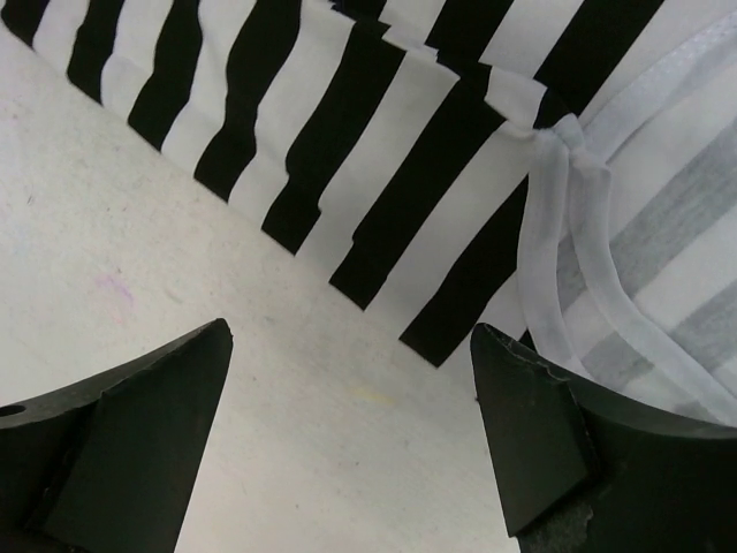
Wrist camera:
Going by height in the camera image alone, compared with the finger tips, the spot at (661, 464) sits lower.
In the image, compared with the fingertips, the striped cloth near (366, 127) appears higher.
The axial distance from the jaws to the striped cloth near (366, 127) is 0.07 meters.
